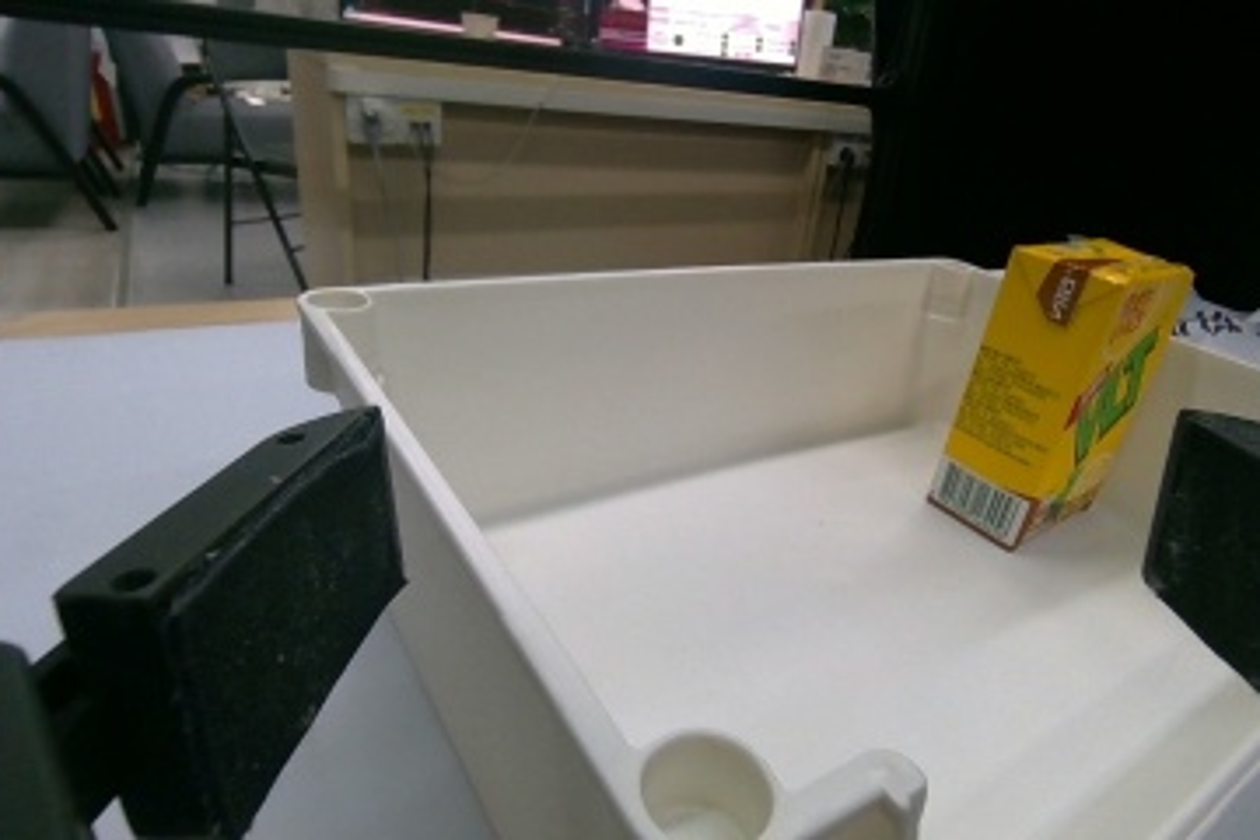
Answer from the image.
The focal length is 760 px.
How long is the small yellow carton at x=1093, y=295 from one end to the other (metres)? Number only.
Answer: 0.118
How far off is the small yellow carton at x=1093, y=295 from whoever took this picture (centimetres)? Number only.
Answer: 25.2
